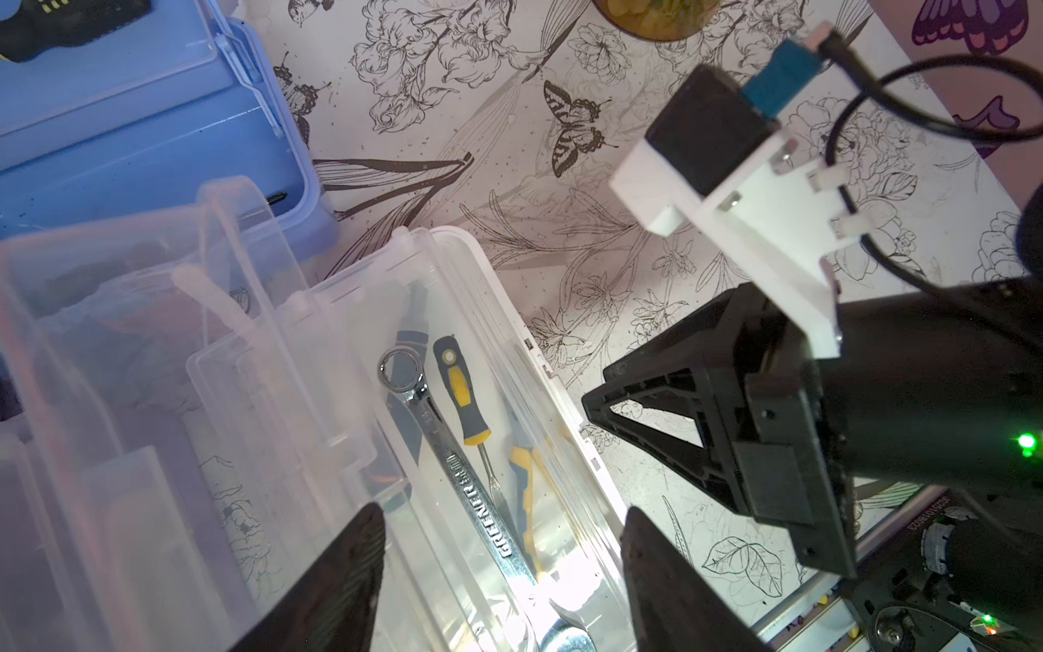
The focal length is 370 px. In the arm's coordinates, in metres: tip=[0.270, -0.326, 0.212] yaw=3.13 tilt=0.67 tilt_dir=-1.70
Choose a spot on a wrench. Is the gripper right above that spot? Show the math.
Wrench: at (451, 451)
Where the gripper would land: (484, 443)
Offset right in the image ~ -0.024 m
Offset up in the image ~ -0.002 m
Image right, in the arm's axes = (cos(yaw), sin(yaw)) = (cos(3.13), sin(3.13)) = (-1.000, 0.012)
Image up, in the arm's axes = (-sin(yaw), cos(yaw)) = (-0.012, -1.000)
Move = offset right * image right + offset up * image up = -0.024 * (-1.000, 0.012) + (-0.002) * (-0.012, -1.000) = (0.024, 0.002) m
New position = tip + move = (0.270, -0.326) + (0.024, 0.002) = (0.294, -0.324) m
Length of the move = sqrt(0.024**2 + 0.002**2) = 0.024 m
Lined up (within 0.02 m)? 0.024 >= 0.02, so no
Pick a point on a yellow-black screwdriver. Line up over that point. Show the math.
Yellow-black screwdriver: at (459, 389)
Where the gripper would land: (484, 443)
Offset right in the image ~ -0.019 m
Offset up in the image ~ 0.038 m
Image right, in the arm's axes = (cos(yaw), sin(yaw)) = (cos(3.13), sin(3.13)) = (-1.000, 0.012)
Image up, in the arm's axes = (-sin(yaw), cos(yaw)) = (-0.012, -1.000)
Move = offset right * image right + offset up * image up = -0.019 * (-1.000, 0.012) + 0.038 * (-0.012, -1.000) = (0.019, -0.038) m
New position = tip + move = (0.270, -0.326) + (0.019, -0.038) = (0.289, -0.364) m
Length of the move = sqrt(0.019**2 + (-0.038)**2) = 0.042 m
Lined up before moving (within 0.02 m)? 0.042 >= 0.02, so no
